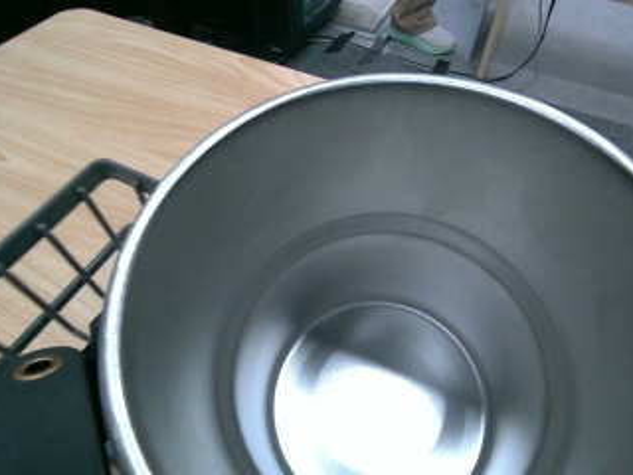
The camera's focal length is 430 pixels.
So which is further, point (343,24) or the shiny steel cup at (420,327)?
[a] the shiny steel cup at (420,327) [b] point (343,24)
b
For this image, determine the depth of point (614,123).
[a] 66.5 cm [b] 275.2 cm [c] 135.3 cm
c
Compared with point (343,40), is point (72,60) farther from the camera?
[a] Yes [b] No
b
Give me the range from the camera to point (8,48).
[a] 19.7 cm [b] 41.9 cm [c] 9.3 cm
b
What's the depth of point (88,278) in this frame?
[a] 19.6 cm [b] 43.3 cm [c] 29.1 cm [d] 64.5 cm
a
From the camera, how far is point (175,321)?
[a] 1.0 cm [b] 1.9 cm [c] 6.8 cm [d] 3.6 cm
c
